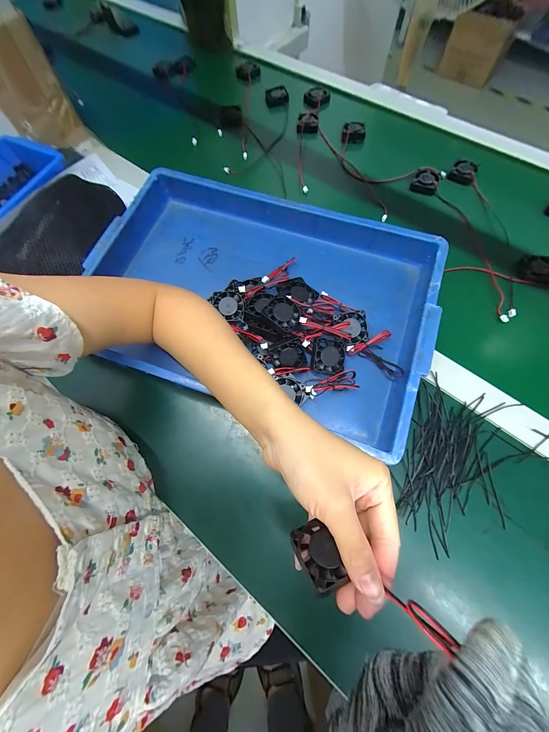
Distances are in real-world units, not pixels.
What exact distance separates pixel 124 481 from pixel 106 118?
0.990 metres

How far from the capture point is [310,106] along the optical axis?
0.577 metres

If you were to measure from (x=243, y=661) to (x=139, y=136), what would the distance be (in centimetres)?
114.4

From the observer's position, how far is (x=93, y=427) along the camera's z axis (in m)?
0.235

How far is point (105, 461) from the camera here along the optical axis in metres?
0.229

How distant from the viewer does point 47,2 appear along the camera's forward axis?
0.844m

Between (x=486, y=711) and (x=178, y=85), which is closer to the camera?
(x=486, y=711)

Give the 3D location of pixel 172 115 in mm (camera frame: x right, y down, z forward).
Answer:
(-238, -585, 642)

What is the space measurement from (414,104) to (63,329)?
109.2 centimetres

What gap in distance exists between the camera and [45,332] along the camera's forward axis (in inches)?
7.60

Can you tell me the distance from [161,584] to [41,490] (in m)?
0.145

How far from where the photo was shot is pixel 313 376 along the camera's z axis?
0.336 metres

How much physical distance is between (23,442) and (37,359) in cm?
6.4

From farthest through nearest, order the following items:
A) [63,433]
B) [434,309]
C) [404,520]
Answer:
1. [434,309]
2. [404,520]
3. [63,433]

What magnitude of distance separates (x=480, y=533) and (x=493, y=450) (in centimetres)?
8.5

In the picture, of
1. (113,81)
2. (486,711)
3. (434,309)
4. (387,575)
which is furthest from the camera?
(113,81)

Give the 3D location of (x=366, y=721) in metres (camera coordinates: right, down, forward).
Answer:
(0.045, 0.172, 0.134)

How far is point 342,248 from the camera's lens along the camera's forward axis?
0.399 metres

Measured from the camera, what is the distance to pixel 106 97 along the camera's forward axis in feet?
2.292

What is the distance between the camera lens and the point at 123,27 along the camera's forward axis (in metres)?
0.788

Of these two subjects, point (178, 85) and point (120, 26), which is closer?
point (178, 85)

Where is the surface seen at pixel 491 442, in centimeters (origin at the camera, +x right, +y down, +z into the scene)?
(23.9, 8.4, 30.5)

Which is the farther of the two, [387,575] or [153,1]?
[153,1]
